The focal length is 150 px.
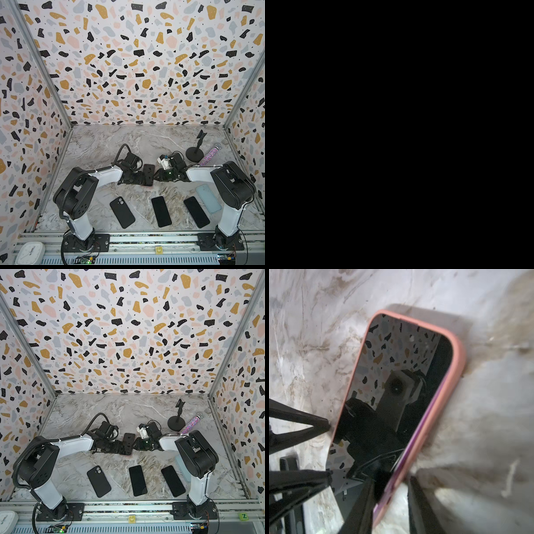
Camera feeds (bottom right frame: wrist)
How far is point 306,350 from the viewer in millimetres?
198

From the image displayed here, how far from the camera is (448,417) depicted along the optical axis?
8.3 centimetres

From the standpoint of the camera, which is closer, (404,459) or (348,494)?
(404,459)

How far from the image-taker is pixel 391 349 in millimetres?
93

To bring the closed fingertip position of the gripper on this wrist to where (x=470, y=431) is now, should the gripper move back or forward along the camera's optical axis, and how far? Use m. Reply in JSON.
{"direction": "back", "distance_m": 0.018}

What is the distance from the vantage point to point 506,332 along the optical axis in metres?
0.07

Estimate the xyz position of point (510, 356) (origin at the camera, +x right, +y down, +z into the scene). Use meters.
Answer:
(0.047, -0.018, 0.067)

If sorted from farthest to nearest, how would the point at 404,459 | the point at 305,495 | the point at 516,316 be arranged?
the point at 305,495 > the point at 404,459 > the point at 516,316

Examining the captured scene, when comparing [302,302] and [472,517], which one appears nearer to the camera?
[472,517]

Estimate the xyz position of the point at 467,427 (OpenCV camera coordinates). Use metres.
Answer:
(0.033, 0.012, 0.078)

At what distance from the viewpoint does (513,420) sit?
0.219 ft

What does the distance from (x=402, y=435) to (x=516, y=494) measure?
0.06 metres

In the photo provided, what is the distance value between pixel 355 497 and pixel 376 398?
0.08m

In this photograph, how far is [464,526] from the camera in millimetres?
80

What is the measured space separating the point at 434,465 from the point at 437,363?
55mm

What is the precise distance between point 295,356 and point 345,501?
21.3cm

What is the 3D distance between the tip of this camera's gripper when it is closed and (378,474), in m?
0.01

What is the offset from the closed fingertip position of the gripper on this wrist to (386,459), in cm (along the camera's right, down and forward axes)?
(-0.2, -1.5, 0.0)

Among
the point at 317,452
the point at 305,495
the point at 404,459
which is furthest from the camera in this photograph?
the point at 317,452

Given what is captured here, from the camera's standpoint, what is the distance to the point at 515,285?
0.07m

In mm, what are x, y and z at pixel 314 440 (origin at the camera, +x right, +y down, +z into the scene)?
(-114, 48, 188)

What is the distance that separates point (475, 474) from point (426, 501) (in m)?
0.03

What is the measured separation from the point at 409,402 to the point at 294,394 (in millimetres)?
232

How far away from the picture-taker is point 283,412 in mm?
135

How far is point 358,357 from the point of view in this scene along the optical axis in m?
0.11

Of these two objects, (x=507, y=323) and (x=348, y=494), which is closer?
(x=507, y=323)

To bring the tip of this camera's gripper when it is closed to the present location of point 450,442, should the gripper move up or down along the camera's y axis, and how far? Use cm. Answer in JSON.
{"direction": "up", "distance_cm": 2.9}
